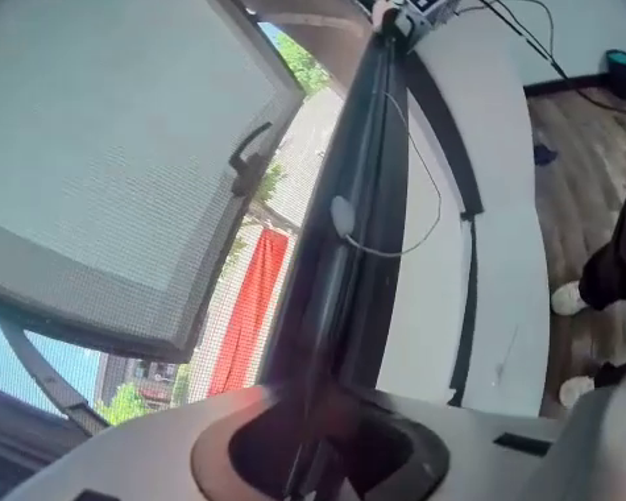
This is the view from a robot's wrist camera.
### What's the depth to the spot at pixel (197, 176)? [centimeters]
It's about 35.6 cm away.

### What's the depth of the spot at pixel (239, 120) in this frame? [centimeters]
About 43.1 cm from the camera.

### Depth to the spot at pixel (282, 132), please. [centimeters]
Depth: 50.9 cm.

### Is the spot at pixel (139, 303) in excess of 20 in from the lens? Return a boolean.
False

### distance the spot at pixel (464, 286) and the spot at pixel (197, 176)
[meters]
The distance is about 1.016 m.

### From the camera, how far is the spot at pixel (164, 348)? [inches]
Its depth is about 10.9 in.

